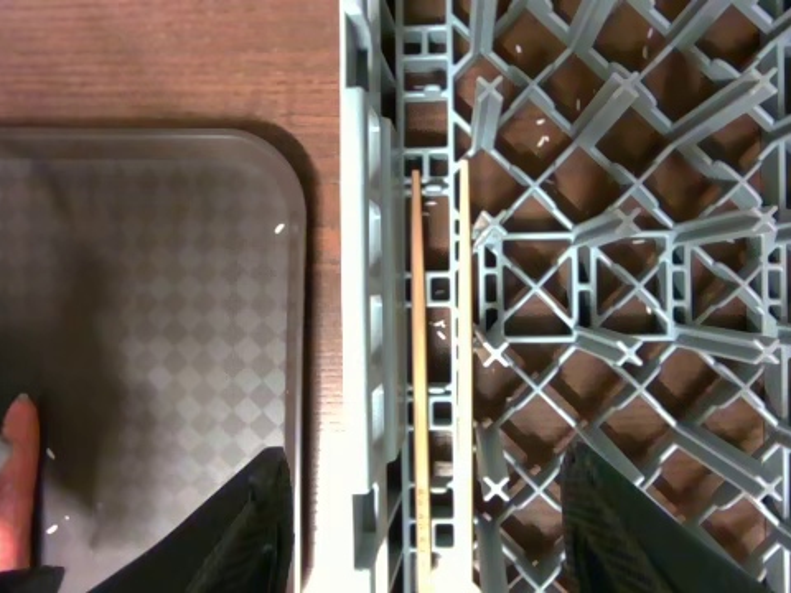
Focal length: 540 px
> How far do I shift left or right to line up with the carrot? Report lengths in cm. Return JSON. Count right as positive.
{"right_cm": -24.0}
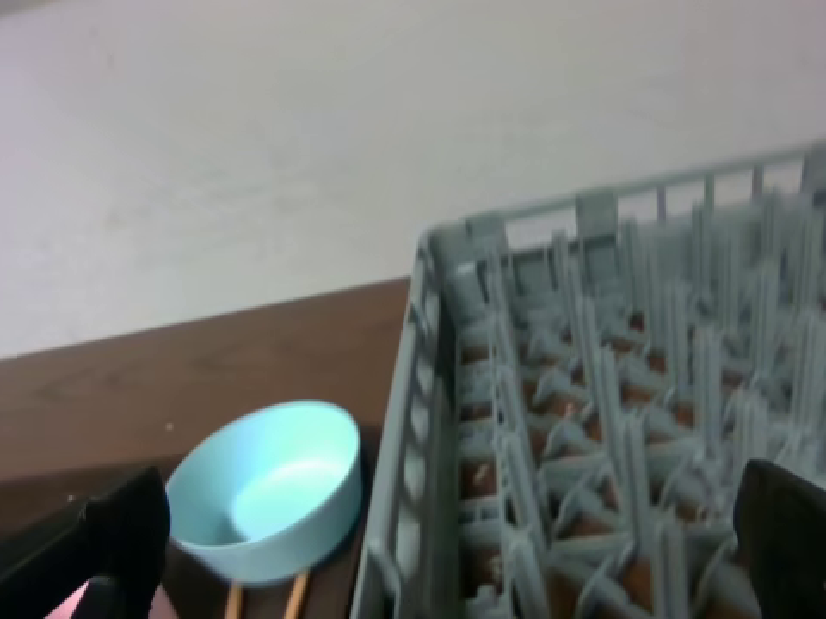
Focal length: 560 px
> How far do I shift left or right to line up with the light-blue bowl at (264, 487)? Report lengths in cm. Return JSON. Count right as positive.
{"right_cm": -12.8}
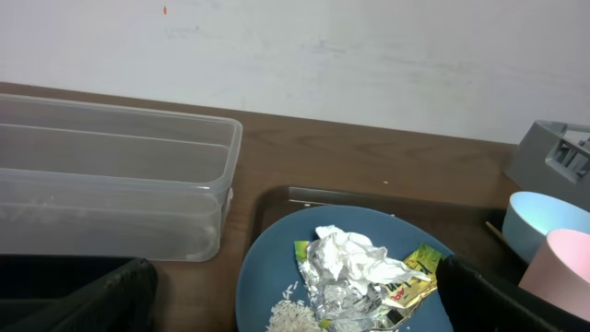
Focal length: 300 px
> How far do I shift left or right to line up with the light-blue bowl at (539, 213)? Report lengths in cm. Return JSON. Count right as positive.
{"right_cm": 31.5}
